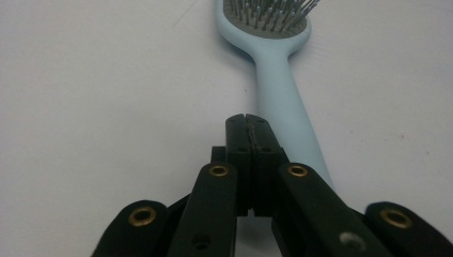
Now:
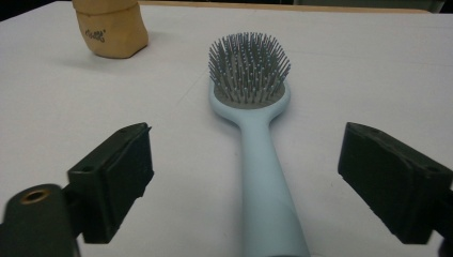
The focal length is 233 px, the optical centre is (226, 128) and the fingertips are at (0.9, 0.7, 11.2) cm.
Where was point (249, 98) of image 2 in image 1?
[268, 24]
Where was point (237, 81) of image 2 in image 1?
[257, 2]
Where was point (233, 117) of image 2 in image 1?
[246, 44]
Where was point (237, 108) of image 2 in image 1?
[253, 35]
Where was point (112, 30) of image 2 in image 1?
out of view
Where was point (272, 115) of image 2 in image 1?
[292, 48]
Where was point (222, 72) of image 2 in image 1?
out of view
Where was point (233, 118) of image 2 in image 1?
[246, 46]
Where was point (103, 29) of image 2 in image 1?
out of view
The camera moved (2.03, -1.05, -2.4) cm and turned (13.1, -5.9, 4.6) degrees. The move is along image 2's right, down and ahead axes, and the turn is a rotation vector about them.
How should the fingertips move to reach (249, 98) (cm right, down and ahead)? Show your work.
Same point in image 1: (268, 24)
Lens distortion: small
Without the rotation = (268, 24) rotated by (-13.1, 5.9, -4.6) degrees = (283, 78)
Parallax in x = 283 - 249 = 34 px
Pixels from centre = 283 - 226 = 57 px
Depth = (focal length * move right - pixels from centre * move ahead) / parallax = (233 * 2.03 - 57 * (-2.4)) / 34 = (472.99 - (-136.8)) / 34 = 609.79 / 34 = 17.9 cm
Right of the camera = (x - centre x) * depth / focal length = (249 - 226) * 17.9 / 233 = 1.8 cm
Down from the camera = (y - centre y) * depth / focal length = (98 - 128) * 17.9 / 233 = -2.3 cm
From the fingertips = (right, down, depth) - fingertips = (1.8, -2.3, 17.9) - (0.9, 0.7, 11.2) = (0.9, -3.0, 6.7) cm
If I closed now, would that point be between the fingertips? no
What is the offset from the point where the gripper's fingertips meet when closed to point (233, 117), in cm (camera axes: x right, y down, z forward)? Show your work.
Same point in image 1: (246, 44)
Lens distortion: small
Without the rotation = (246, 44) rotated by (-13.1, 5.9, -4.6) degrees = (264, 98)
Parallax in x = 264 - 233 = 31 px
Pixels from centre = 264 - 226 = 38 px
Depth = (focal length * move right - pixels from centre * move ahead) / parallax = (233 * 2.03 - 38 * (-2.4)) / 31 = (472.99 - (-91.2)) / 31 = 564.19 / 31 = 18.2 cm
Right of the camera = (x - centre x) * depth / focal length = (233 - 226) * 18.2 / 233 = 0.5 cm
Down from the camera = (y - centre y) * depth / focal length = (117 - 128) * 18.2 / 233 = -0.9 cm
From the fingertips = (right, down, depth) - fingertips = (0.5, -0.9, 18.2) - (0.9, 0.7, 11.2) = (-0.4, -1.6, 7.0) cm
If I closed now, would that point be between the fingertips? no
